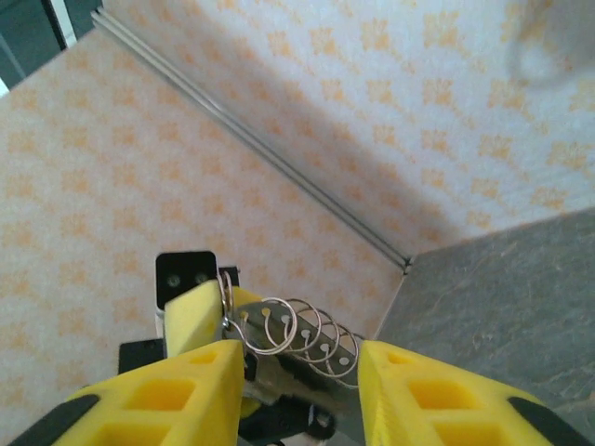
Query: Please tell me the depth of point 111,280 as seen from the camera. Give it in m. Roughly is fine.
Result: From where the picture was taken, point 111,280 is about 0.73 m away.
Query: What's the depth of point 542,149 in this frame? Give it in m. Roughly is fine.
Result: Measured from the camera, point 542,149 is 0.52 m away.
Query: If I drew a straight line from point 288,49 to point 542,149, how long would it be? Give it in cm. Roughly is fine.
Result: The direct distance between point 288,49 and point 542,149 works out to 43 cm.
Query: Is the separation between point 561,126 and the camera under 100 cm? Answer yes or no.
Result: Yes
